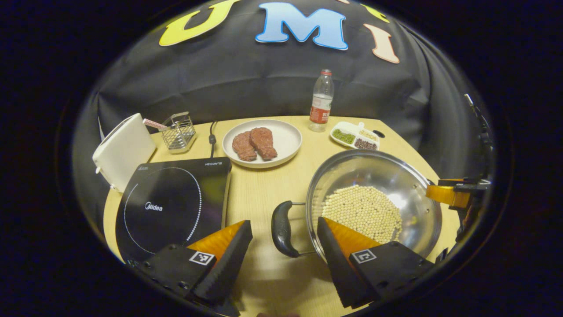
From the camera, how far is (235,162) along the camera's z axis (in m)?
0.31

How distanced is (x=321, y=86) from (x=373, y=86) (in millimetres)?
363

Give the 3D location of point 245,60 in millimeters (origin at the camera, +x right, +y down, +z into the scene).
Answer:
(-125, -402, 370)

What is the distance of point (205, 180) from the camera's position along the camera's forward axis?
223 mm

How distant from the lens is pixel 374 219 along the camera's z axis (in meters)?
0.21

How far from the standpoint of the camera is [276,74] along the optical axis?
1.423 feet

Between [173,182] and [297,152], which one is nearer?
[173,182]

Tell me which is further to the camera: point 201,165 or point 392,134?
point 392,134

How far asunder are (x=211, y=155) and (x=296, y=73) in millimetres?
444

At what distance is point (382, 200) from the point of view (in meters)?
0.23

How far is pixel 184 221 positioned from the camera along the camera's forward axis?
156 mm

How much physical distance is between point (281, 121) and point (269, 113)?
144mm

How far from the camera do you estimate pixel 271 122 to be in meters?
0.45

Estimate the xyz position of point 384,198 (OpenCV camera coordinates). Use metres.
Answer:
(0.225, 0.093, 0.235)

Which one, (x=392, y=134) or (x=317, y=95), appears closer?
(x=317, y=95)

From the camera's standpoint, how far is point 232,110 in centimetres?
51.0

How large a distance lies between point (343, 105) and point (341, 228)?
1.971 feet
